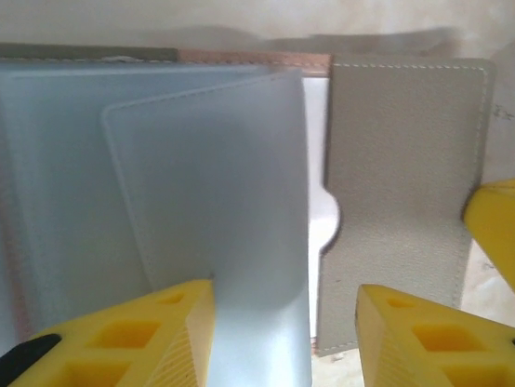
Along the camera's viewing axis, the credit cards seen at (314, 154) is 11.2cm out.
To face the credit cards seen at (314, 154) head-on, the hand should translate 0.9cm right and 2.6cm up.
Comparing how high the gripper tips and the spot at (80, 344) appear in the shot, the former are higher.
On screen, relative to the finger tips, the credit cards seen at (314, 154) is higher.
